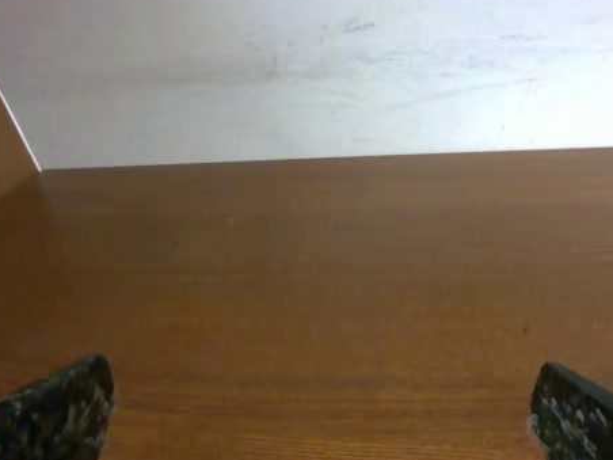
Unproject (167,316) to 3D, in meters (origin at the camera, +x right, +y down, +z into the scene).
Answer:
(-0.119, 0.075, 0.388)

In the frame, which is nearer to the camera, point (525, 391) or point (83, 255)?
point (525, 391)

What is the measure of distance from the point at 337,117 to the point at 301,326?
1.124 ft

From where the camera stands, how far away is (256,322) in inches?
14.48

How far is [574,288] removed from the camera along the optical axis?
0.35 metres

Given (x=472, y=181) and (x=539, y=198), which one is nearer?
(x=539, y=198)

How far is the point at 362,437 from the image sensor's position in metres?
0.27

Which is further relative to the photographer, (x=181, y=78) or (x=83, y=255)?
(x=181, y=78)

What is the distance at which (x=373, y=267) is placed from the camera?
1.342 ft

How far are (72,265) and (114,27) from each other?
1.061ft

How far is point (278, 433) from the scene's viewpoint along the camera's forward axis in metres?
0.28

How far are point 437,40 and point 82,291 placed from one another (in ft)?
1.59

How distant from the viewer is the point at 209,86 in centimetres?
61.2

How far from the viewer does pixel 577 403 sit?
0.08 m

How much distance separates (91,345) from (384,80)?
1.461 ft

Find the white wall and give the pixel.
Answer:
[372, 63]

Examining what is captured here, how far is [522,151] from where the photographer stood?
58.0 centimetres

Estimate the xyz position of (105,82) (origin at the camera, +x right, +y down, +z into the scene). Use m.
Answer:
(-0.284, -0.209, 0.635)
